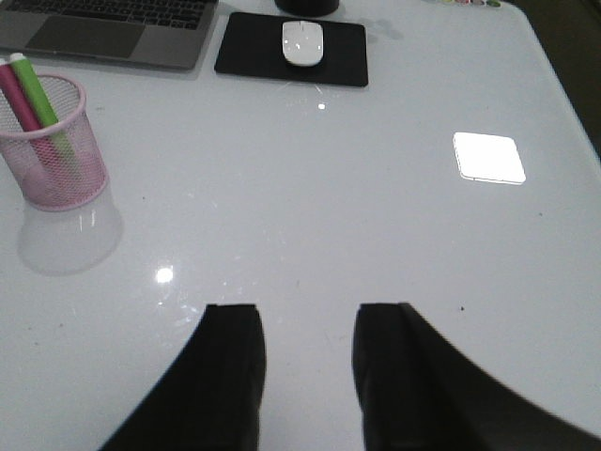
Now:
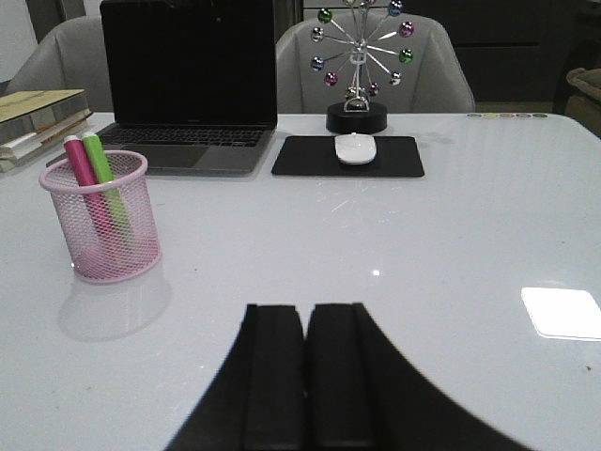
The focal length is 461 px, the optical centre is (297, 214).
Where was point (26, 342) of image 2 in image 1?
out of view
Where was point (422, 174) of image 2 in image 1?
[366, 83]
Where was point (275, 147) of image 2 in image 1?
[218, 29]
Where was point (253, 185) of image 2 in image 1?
[196, 86]
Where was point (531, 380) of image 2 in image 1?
hidden
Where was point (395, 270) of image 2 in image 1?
[330, 203]
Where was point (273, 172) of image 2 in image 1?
[217, 69]
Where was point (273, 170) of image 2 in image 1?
[217, 66]
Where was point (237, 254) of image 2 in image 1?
[184, 178]
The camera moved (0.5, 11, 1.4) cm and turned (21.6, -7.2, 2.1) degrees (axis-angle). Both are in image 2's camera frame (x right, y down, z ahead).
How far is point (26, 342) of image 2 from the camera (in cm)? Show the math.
Same point in image 1: out of view, so can't triangulate
Estimated depth ≈ 36.3 cm
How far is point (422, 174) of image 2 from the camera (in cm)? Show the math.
Same point in image 1: (366, 83)
Lens distortion: small
Without the rotation = (366, 83) rotated by (-21.6, 7.2, -2.1) degrees = (422, 256)
Disparity in y = 256 − 174 = 82 px
Pixels from centre = 256 − 214 = 42 px
Depth = (focal length × move down − pixels from centre × move ahead) ÷ disparity = (461 × 11 − 42 × 1.4) ÷ 82 = (5071 − 58.8) ÷ 82 = 5012.2 ÷ 82 = 61.1 cm
